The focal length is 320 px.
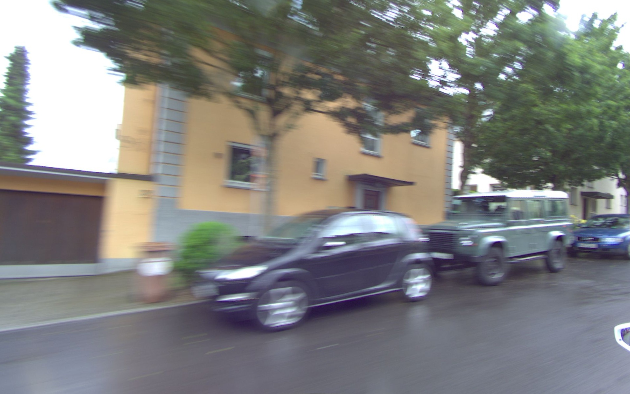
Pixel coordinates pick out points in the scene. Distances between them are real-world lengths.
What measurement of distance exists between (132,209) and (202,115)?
322cm

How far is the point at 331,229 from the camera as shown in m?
5.82

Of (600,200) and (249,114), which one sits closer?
(249,114)

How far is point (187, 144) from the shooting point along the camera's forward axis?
366 inches

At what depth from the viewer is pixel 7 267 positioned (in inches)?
315

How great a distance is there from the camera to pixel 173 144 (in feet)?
29.6

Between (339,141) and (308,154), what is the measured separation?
1430 mm

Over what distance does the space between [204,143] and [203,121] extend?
63 cm

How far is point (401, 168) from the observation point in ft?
46.1

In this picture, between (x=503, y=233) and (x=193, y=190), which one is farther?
(x=193, y=190)

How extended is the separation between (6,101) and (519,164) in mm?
25077

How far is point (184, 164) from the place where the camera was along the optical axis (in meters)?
9.25

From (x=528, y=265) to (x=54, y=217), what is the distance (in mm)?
12574

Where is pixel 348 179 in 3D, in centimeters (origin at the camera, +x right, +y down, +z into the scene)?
(118, -72, 1243)

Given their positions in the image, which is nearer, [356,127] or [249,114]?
[249,114]

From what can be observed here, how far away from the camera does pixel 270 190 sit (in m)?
7.08

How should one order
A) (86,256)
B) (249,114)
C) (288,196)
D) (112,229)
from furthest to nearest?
(288,196), (86,256), (112,229), (249,114)

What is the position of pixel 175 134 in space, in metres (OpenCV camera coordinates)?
(-3.98, -1.75, 9.08)

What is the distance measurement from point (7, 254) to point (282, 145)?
7752 mm

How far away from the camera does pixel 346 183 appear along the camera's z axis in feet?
40.6

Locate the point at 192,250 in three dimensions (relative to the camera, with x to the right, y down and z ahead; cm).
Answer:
(-203, 80, 526)

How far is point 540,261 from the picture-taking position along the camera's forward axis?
319 inches

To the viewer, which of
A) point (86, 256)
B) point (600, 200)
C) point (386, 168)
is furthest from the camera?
point (600, 200)
